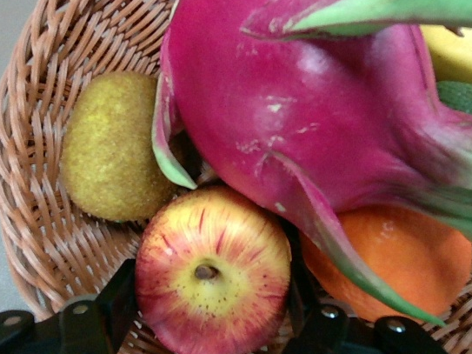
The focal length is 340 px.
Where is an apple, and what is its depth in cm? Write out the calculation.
Location: (212, 272)
Endpoints: (136, 273), (289, 273)
Apparent size = 289 − 136 = 153 px
True size ≈ 6.3 cm
Depth = focal length × true size ÷ apparent size = 340 × 6.3 ÷ 153 = 14.0 cm
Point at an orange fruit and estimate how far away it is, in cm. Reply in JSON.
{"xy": [413, 250], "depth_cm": 13.3}
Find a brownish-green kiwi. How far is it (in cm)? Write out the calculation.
Location: (112, 177)
Endpoints: (98, 77), (126, 220)
Apparent size = √((126 − 98)² + (220 − 77)²) = 146 px
True size ≈ 6.4 cm
Depth = focal length × true size ÷ apparent size = 340 × 6.4 ÷ 146 = 14.9 cm
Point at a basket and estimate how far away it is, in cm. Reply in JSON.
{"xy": [98, 20], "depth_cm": 15.5}
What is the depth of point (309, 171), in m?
0.108
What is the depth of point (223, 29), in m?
0.108
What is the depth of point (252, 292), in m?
0.133
